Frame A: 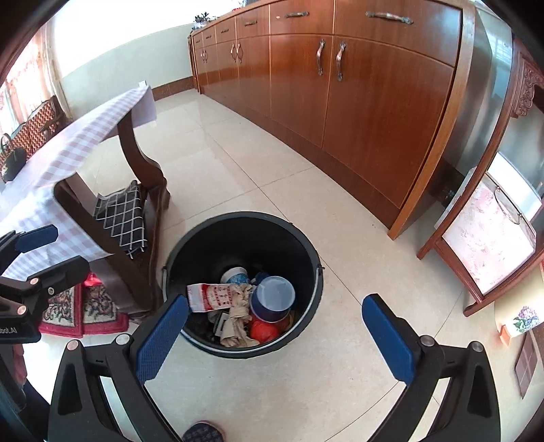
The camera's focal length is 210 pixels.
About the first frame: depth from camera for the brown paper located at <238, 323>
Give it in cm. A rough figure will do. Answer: 36
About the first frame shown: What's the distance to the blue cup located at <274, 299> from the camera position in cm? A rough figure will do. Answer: 35
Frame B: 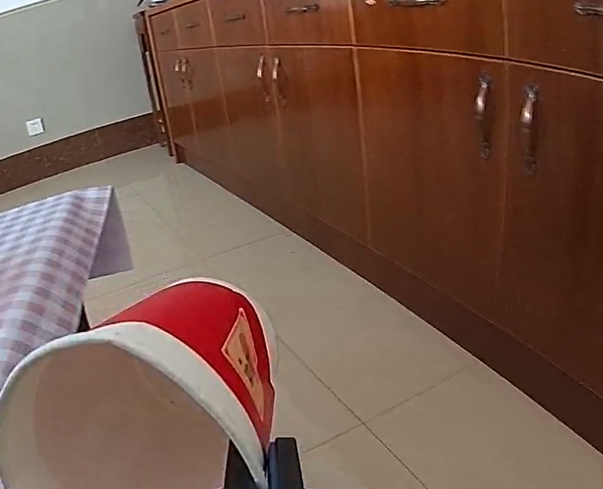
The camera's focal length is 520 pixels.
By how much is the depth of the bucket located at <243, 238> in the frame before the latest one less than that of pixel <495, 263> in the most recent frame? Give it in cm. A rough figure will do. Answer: 42
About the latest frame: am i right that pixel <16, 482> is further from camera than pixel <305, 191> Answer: No.
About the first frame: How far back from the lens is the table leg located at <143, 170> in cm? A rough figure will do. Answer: 58
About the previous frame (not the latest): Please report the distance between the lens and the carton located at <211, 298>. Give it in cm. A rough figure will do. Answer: 35
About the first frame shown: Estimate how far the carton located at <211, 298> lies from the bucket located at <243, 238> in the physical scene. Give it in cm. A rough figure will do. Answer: 13
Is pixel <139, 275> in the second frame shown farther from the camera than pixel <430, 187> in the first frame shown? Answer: Yes.
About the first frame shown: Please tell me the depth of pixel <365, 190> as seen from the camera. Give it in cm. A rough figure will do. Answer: 66
